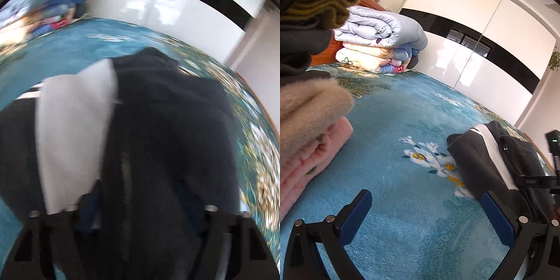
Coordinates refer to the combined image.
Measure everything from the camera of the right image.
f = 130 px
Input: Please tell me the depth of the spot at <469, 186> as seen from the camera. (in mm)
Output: 226
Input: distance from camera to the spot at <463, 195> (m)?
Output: 0.203
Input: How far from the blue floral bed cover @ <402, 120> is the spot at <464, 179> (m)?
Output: 0.207
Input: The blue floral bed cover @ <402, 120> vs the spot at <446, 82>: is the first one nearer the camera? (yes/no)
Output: yes
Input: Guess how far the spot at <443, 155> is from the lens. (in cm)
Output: 28.0
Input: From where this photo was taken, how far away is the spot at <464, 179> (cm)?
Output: 23.3
